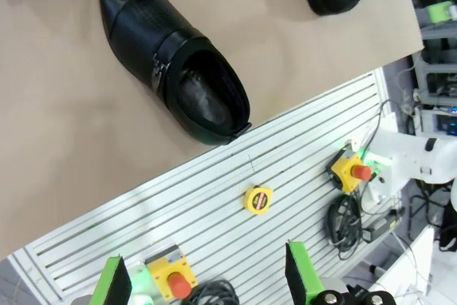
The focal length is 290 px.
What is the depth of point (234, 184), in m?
0.60
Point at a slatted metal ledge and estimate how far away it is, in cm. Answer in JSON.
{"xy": [210, 210], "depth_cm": 59.4}
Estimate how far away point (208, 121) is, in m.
0.32
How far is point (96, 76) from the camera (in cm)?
33.6
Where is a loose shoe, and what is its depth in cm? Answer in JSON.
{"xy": [179, 67], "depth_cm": 28.5}
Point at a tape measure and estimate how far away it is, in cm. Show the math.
Location: (258, 200)
Endpoints: (256, 215), (258, 187)
Size in the image = sqrt((258 - 256)^2 + (215 - 187)^2) = 28 px
Physical size: about 6.1 cm
Distance = focal length * physical size / size in the image = 290 * 6.1 / 28 = 63.2 cm
